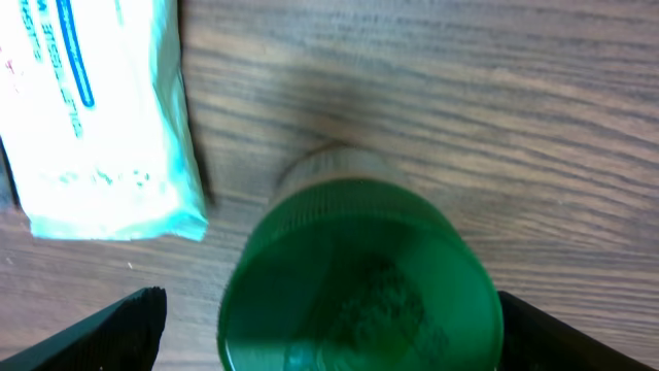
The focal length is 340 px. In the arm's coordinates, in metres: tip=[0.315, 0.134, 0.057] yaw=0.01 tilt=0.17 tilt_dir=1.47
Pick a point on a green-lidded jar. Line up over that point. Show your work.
Green-lidded jar: at (360, 294)
Spot straight below the gripper: (325, 307)
Gap right in the image ~ 0.007 m
Gap up in the image ~ 0.019 m
Image right, in the arm's axes = (cos(yaw), sin(yaw)) = (cos(0.01), sin(0.01)) = (1.000, 0.010)
Image up, in the arm's axes = (-sin(yaw), cos(yaw)) = (-0.010, 1.000)
Move = gap right * image right + gap up * image up = 0.007 * (1.000, 0.010) + 0.019 * (-0.010, 1.000) = (0.007, 0.019) m
Goal = tip + move = (0.315, 0.134) + (0.007, 0.019) = (0.322, 0.153) m
Length of the move = sqrt(0.007**2 + 0.019**2) = 0.02025 m
Lined up already (within 0.02 m)? 0.02025 >= 0.02, so no
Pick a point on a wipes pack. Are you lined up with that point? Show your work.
Wipes pack: at (95, 133)
Spot straight below the gripper: (325, 307)
Gap right in the image ~ -0.089 m
Gap up in the image ~ 0.044 m
Image right, in the arm's axes = (cos(yaw), sin(yaw)) = (cos(0.01), sin(0.01)) = (1.000, 0.010)
Image up, in the arm's axes = (-sin(yaw), cos(yaw)) = (-0.010, 1.000)
Move = gap right * image right + gap up * image up = -0.089 * (1.000, 0.010) + 0.044 * (-0.010, 1.000) = (-0.089, 0.043) m
Goal = tip + move = (0.315, 0.134) + (-0.089, 0.043) = (0.226, 0.177) m
Length of the move = sqrt((-0.089)**2 + 0.043**2) = 0.099 m
Lined up (within 0.02 m)? 0.099 >= 0.02, so no
